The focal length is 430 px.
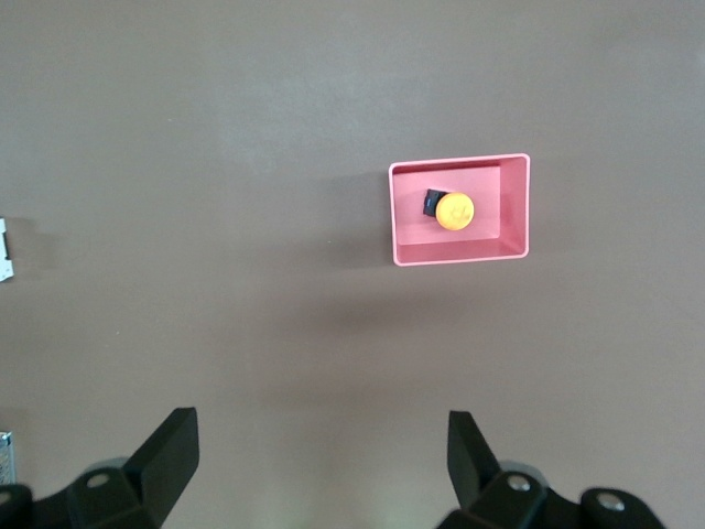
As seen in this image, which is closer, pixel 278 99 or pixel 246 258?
pixel 278 99

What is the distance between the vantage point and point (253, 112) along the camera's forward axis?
0.49 m

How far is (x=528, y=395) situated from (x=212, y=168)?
0.50 m

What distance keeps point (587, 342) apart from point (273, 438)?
440 mm

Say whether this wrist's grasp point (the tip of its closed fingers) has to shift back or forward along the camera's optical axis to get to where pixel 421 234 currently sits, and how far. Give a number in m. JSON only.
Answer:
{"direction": "forward", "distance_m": 0.357}

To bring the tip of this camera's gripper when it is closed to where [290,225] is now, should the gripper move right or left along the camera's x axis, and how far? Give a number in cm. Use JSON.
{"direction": "left", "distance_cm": 6.8}

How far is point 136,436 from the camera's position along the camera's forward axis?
590 mm

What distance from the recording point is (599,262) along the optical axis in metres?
0.53

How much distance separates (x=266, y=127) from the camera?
1.620 feet

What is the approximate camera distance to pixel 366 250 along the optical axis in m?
0.53

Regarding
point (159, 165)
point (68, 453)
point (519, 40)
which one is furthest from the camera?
point (68, 453)

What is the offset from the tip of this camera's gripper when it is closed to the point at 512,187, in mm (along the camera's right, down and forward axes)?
(185, -146, 306)

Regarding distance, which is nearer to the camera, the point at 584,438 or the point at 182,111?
the point at 182,111

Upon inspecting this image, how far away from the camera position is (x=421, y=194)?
1.670ft

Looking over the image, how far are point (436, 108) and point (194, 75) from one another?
0.28 meters

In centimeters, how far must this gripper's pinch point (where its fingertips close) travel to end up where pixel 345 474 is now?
49.6

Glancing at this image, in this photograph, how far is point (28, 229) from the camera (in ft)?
1.72

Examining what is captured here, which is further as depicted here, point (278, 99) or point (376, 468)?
point (376, 468)

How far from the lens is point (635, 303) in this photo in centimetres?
53.9

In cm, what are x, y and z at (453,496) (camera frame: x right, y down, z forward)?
(14.1, 33.0, 60.7)

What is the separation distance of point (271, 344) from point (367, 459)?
0.21m

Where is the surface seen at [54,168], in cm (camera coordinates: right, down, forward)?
(-36.1, -11.8, 50.6)

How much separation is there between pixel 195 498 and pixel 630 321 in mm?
648

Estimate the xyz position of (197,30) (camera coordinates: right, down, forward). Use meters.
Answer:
(-0.175, -0.262, 0.470)

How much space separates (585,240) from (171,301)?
52.5 centimetres

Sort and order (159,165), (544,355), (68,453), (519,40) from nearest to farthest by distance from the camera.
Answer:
(519,40) < (159,165) < (544,355) < (68,453)

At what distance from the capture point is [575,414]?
576 mm
